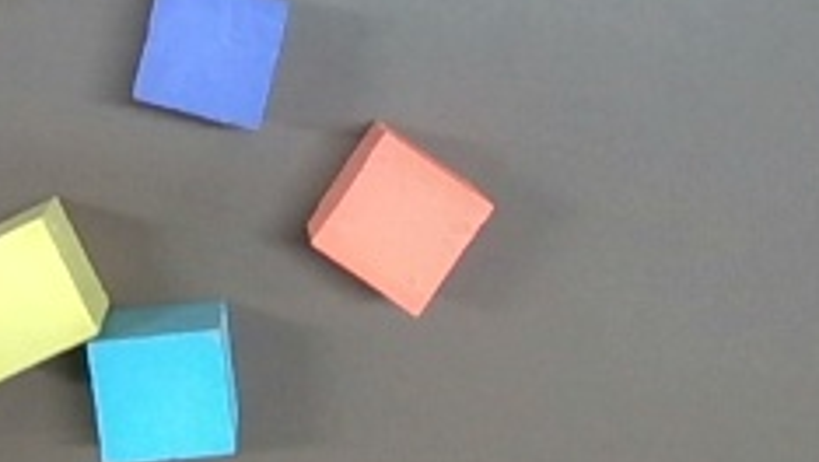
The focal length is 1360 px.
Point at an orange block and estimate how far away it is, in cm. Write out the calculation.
Position in the image: (400, 218)
Opposite edges: (336, 176), (457, 259)
Apparent size = √((457 - 336)² + (259 - 176)²) = 147 px
Actual size ≈ 6.5 cm
Distance = focal length · actual size / apparent size = 1360 · 6.5 / 147 = 60.1 cm
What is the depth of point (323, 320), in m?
0.669
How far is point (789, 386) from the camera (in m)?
0.667
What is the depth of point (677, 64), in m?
0.656
